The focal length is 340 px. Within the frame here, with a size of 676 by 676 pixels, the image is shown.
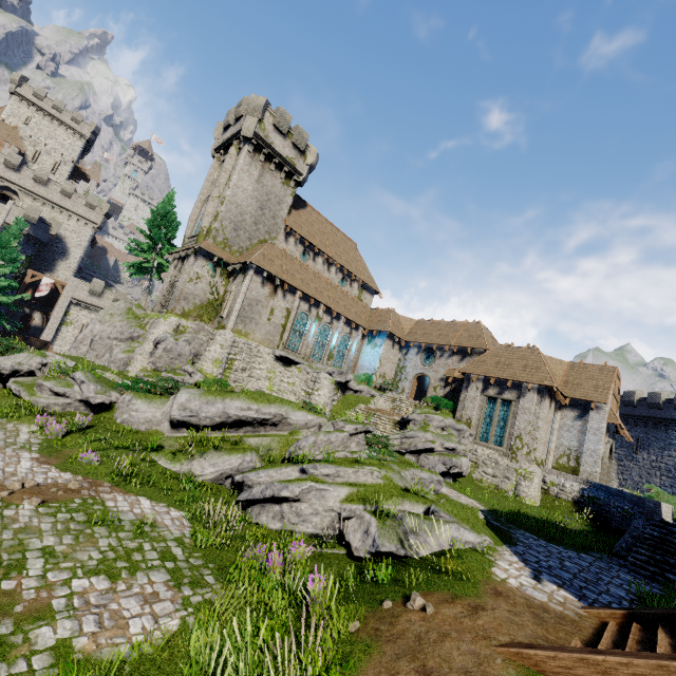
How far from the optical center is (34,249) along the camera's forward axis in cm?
4491

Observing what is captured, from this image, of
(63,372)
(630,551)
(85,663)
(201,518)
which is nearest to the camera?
(85,663)

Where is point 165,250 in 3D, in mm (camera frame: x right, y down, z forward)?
(-17627, -8895, 34500)

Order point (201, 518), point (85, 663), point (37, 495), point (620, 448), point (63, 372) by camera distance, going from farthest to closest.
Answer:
1. point (620, 448)
2. point (63, 372)
3. point (201, 518)
4. point (37, 495)
5. point (85, 663)

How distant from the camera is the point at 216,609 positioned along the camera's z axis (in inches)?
242

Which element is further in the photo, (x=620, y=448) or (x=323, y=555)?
(x=620, y=448)

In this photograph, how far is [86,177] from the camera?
208 feet

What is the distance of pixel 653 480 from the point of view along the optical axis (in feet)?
119

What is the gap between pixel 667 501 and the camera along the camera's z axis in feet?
59.2

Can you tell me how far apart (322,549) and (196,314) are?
21.8 m

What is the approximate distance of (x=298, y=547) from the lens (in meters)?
9.63

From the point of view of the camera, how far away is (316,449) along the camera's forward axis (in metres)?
13.9

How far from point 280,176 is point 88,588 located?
105 ft

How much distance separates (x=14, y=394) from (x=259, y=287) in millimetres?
16167

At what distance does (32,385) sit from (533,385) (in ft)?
96.1

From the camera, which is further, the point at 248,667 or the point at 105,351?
the point at 105,351

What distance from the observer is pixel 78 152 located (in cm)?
5856

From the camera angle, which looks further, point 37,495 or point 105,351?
point 105,351

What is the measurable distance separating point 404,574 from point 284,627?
3.38 m

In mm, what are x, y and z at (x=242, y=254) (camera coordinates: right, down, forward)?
(-8347, -7333, 29516)

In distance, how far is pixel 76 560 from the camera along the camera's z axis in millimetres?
6891

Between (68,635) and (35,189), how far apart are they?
60354 millimetres

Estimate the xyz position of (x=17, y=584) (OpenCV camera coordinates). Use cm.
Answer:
(-555, 427, 585)
